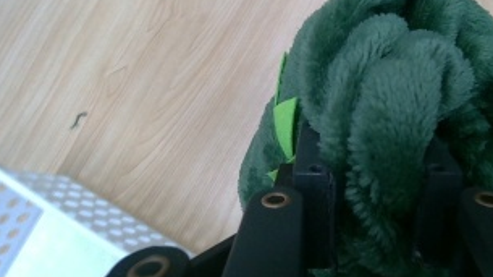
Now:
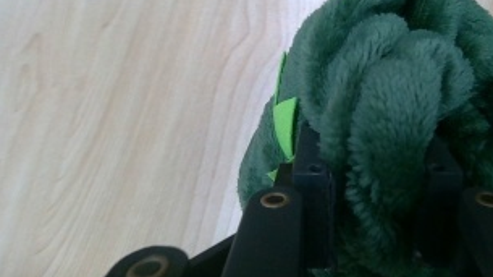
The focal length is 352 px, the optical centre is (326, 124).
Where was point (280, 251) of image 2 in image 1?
on the gripper
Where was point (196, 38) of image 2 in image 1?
out of view
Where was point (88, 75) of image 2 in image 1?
[209, 13]
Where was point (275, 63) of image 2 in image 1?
hidden
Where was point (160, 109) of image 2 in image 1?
[262, 50]
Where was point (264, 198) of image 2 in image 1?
on the gripper
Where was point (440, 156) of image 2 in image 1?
on the gripper
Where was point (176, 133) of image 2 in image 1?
[271, 71]
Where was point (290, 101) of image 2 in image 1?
on the gripper
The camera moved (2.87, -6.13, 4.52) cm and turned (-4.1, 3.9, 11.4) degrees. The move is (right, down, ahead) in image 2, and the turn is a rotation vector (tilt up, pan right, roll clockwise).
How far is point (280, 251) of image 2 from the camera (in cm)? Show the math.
Same point in image 1: it moves with the camera, so can't triangulate
Estimated depth ~ 5.7 cm
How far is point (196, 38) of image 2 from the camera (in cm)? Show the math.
Same point in image 1: out of view, so can't triangulate
Estimated depth ~ 25.5 cm
